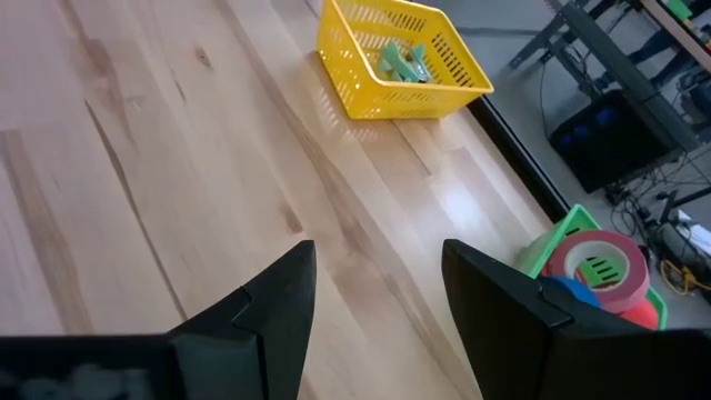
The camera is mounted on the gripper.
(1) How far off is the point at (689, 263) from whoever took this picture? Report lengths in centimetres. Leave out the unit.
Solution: 269.4
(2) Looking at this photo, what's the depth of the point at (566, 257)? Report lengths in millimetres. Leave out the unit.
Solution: 291
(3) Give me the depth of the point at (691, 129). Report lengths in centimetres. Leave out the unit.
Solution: 221.0
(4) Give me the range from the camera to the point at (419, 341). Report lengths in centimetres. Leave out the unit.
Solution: 24.1
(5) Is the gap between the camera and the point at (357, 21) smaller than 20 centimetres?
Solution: no
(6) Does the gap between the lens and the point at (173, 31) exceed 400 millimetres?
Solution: no
